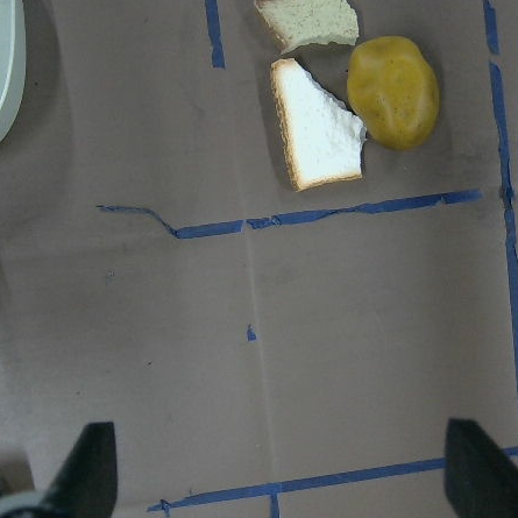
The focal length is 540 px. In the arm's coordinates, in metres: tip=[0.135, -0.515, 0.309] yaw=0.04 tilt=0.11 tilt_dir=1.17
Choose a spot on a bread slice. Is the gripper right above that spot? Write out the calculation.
Bread slice: at (323, 134)
Going straight down, the gripper lands at: (237, 301)
Error right in the image ≈ 0.074 m
Error up in the image ≈ 0.140 m
Image right, in the arm's axes = (cos(yaw), sin(yaw)) = (cos(0.04), sin(0.04)) = (0.999, 0.040)
Image up, in the arm's axes = (-sin(yaw), cos(yaw)) = (-0.040, 0.999)
Move = error right * image right + error up * image up = 0.074 * (0.999, 0.040) + 0.140 * (-0.040, 0.999) = (0.068, 0.143) m
Goal = tip + move = (0.135, -0.515) + (0.068, 0.143) = (0.203, -0.372) m
Distance to move = sqrt(0.068^2 + 0.143^2) = 0.158 m
Lined up (within 0.02 m)? 0.158 >= 0.02, so no
